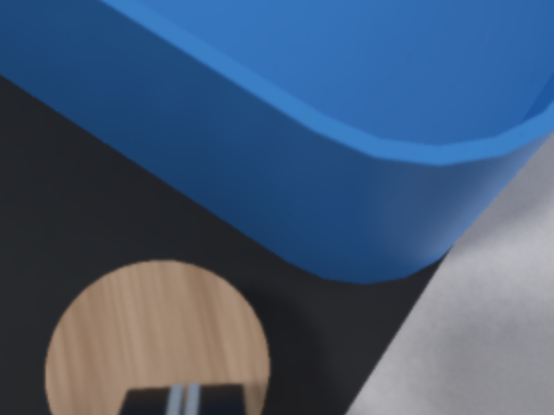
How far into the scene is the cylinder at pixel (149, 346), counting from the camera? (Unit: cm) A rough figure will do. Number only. 11
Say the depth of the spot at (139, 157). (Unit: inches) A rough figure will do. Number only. 6
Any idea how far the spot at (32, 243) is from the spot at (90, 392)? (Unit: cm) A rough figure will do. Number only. 6
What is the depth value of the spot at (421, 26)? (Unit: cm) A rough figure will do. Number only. 18
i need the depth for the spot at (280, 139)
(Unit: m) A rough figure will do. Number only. 0.11
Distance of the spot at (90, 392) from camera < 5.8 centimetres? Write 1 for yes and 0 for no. 0
